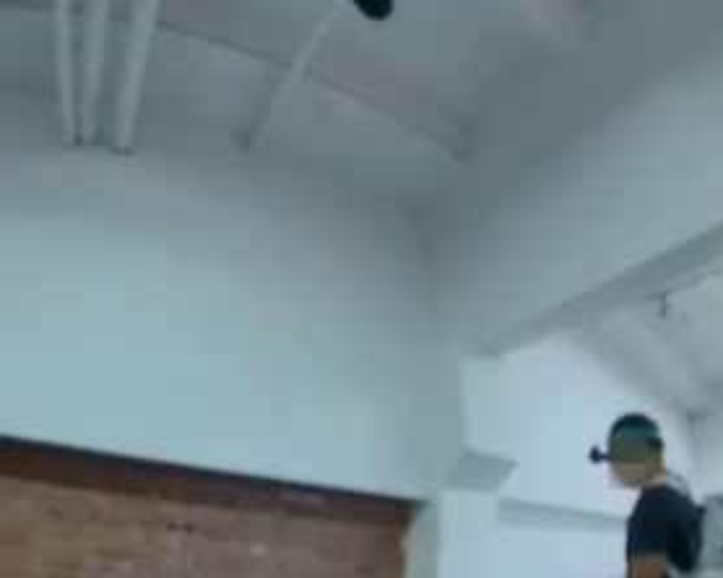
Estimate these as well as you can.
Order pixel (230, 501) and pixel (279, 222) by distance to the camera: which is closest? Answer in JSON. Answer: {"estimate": "pixel (230, 501)"}
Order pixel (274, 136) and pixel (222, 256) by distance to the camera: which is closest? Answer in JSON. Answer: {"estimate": "pixel (222, 256)"}
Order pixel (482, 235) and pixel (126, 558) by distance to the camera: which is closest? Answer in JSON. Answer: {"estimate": "pixel (126, 558)"}
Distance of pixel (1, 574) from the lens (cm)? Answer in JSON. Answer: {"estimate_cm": 60}
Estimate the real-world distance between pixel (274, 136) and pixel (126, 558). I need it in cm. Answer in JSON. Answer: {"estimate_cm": 201}
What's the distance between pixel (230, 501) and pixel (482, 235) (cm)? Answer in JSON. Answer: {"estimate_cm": 170}
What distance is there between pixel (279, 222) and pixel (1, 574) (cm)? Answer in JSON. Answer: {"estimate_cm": 179}
